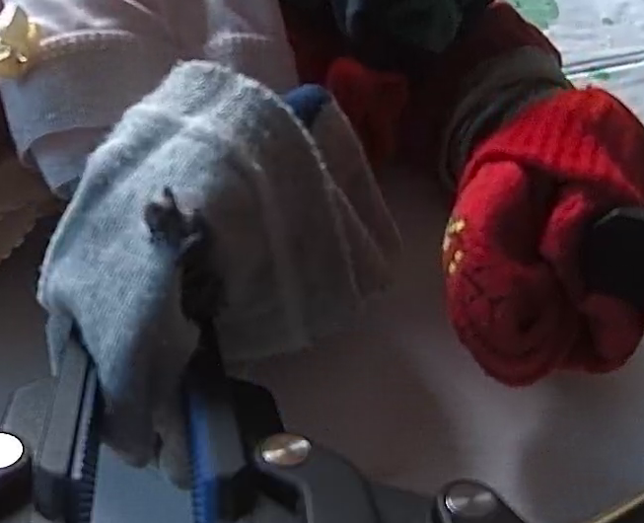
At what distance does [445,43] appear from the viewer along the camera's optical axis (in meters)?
0.160

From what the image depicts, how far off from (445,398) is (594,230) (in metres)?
0.060

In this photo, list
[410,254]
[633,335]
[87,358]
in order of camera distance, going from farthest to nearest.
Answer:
[410,254] > [633,335] > [87,358]

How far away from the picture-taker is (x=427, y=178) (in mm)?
196

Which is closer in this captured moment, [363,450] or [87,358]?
[87,358]

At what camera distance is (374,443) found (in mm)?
142

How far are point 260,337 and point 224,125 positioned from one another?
40 mm

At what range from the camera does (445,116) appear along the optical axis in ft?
0.579

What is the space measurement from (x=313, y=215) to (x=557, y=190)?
0.169 ft

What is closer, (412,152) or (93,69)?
(93,69)

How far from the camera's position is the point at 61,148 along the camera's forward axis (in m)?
0.123

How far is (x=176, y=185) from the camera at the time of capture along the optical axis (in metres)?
0.098

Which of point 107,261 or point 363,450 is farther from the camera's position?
point 363,450

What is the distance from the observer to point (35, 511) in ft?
0.221

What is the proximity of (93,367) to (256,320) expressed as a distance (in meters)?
0.031

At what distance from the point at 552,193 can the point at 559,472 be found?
0.234ft

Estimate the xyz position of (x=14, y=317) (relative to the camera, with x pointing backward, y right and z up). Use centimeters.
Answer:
(-15.2, -8.4, -1.7)

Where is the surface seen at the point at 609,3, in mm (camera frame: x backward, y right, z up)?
(-303, 179, 137)

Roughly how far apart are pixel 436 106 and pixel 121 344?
0.404 ft

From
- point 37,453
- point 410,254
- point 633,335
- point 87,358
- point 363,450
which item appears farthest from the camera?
point 410,254

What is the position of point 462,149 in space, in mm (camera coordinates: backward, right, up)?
(-176, 43, 32)

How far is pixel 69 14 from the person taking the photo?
12.6 centimetres

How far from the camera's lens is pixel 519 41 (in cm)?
17.2
